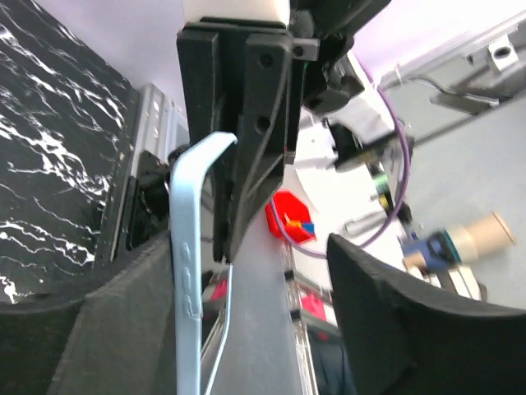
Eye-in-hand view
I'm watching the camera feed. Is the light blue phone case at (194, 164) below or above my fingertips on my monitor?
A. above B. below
A. above
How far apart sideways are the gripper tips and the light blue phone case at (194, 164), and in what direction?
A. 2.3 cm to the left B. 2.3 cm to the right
A. 2.3 cm to the left
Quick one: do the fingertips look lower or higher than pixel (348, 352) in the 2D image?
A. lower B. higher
B. higher
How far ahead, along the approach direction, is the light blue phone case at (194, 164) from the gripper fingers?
1.0 cm
